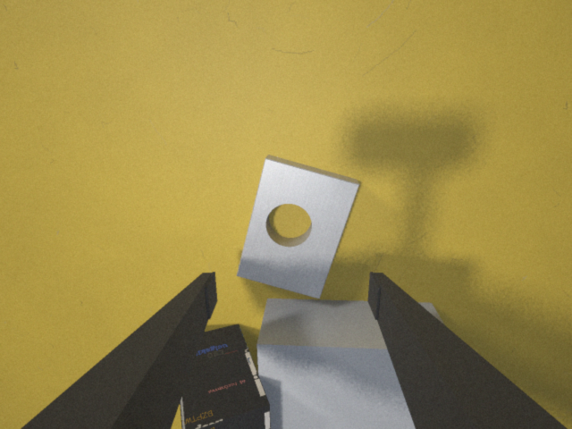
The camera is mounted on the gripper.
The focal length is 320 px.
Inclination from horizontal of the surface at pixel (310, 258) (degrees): 0°
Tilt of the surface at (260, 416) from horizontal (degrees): 25°
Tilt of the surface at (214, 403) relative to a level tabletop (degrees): 90°
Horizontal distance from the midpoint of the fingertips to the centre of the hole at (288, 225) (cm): 2.5 centimeters
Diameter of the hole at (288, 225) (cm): 2.7 centimeters
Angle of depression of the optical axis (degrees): 71°
